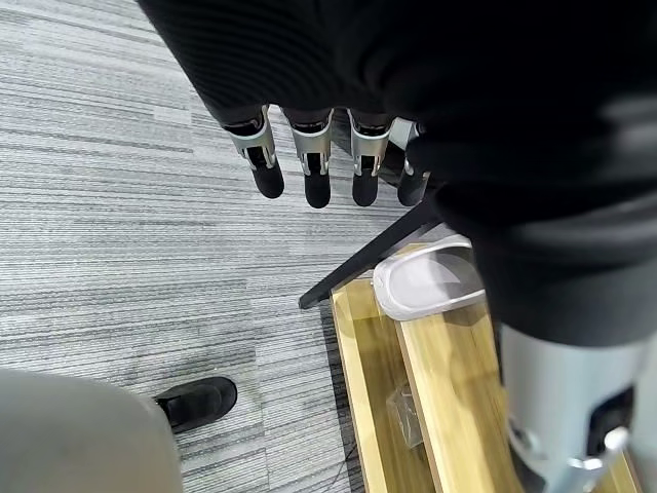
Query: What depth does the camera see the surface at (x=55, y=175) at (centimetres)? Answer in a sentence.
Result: The depth of the surface at (x=55, y=175) is 57.2 cm.
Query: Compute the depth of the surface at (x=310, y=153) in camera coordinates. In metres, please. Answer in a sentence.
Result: The distance from the camera to the surface at (x=310, y=153) is 0.159 m.
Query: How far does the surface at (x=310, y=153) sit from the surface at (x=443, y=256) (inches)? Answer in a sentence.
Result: The actual distance between the surface at (x=443, y=256) and the surface at (x=310, y=153) is close to 10.5 in.
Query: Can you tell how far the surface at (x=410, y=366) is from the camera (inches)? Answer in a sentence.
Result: From the lens, the surface at (x=410, y=366) is about 13.6 in away.
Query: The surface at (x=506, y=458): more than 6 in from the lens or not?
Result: yes
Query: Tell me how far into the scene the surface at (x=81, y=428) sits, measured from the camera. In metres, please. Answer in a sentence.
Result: The distance between the lens and the surface at (x=81, y=428) is 0.156 m.
